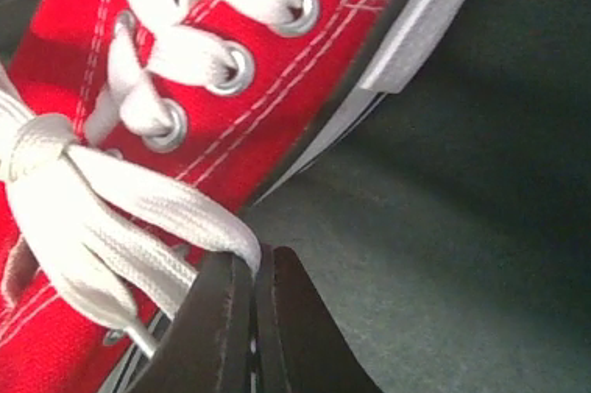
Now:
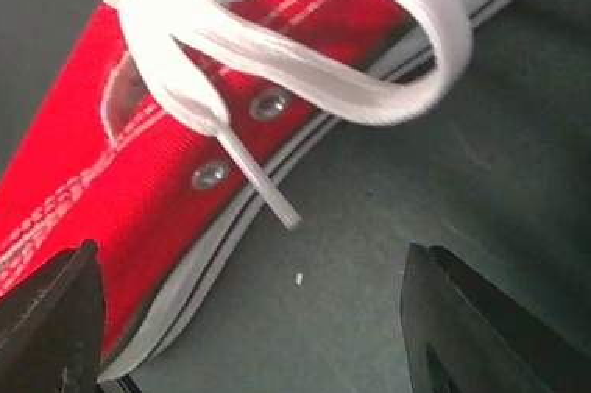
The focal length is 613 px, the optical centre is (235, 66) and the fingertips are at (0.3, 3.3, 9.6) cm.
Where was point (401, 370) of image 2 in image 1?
out of view
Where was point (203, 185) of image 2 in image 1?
[112, 340]
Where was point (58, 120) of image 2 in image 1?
out of view
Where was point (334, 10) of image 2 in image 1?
[222, 174]
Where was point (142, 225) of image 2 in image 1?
out of view
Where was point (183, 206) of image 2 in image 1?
[94, 364]
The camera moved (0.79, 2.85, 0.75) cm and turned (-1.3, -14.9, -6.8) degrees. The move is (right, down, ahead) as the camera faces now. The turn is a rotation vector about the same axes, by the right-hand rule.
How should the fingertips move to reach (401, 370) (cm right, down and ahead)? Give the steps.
Same point in image 1: out of view, so can't triangulate
Estimated depth ≈ 13.5 cm
Right of the camera = (x - centre x) · depth / focal length = (401 - 235) · 13.5 / 613 = 3.7 cm
Down from the camera = (y - centre y) · depth / focal length = (370 - 66) · 13.5 / 613 = 6.7 cm
Offset = (right, down, depth) - fingertips = (3.7, 6.7, 13.5) - (0.3, 3.3, 9.6) = (3.4, 3.4, 3.9) cm
Would closing now pinch that exact spot? no
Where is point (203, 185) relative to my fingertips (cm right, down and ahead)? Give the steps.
Same point in image 1: (112, 340)
Lens distortion: small
Without the rotation = (112, 340) rotated by (1.3, 14.9, 6.8) degrees = (243, 311)
Disparity in y = 311 - 185 = 126 px
Pixels from centre = 311 - 66 = 245 px
Depth = (focal length · move down - pixels from centre · move ahead) / disparity = (613 · 2.85 - 245 · 0.75) / 126 = (1747.05 - 183.75) / 126 = 1563.3 / 126 = 12.4 cm
Right of the camera = (x - centre x) · depth / focal length = (203 - 235) · 12.4 / 613 = -0.6 cm
Down from the camera = (y - centre y) · depth / focal length = (185 - 66) · 12.4 / 613 = 2.4 cm
Offset = (right, down, depth) - fingertips = (-0.6, 2.4, 12.4) - (0.3, 3.3, 9.6) = (-0.9, -0.9, 2.8) cm
Would closing now pinch that exact spot? no
